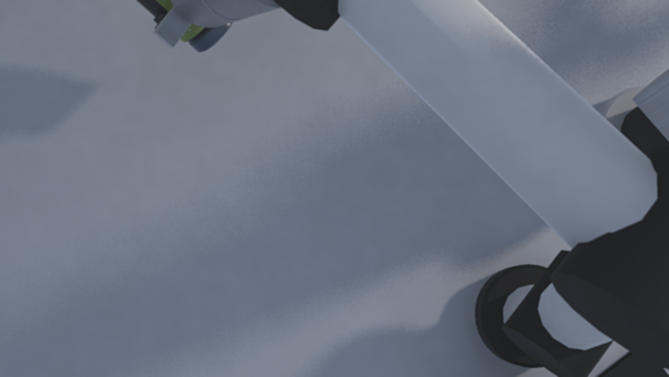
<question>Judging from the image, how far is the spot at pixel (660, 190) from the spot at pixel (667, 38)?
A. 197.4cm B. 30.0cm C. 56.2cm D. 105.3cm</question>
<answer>C.</answer>
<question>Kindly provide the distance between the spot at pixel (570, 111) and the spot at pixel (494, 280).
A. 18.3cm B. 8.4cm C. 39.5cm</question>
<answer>C.</answer>
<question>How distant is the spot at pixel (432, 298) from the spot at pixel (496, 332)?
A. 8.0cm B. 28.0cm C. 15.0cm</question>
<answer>A.</answer>
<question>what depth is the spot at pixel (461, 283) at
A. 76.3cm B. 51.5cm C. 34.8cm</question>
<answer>A.</answer>
